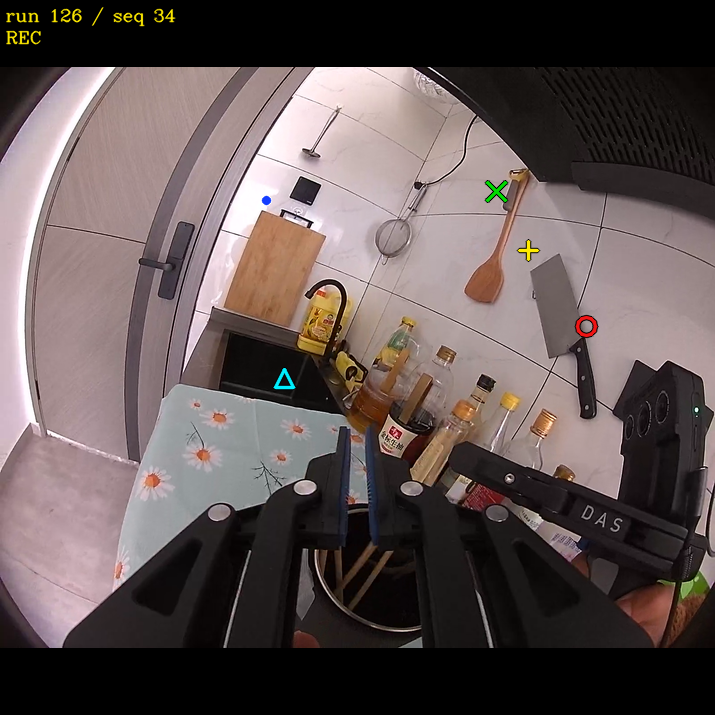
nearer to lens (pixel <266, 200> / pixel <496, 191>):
pixel <496, 191>
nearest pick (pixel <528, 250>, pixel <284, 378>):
pixel <528, 250>
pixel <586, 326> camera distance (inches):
13.2
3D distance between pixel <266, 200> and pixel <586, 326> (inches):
37.8
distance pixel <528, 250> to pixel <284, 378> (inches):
34.1
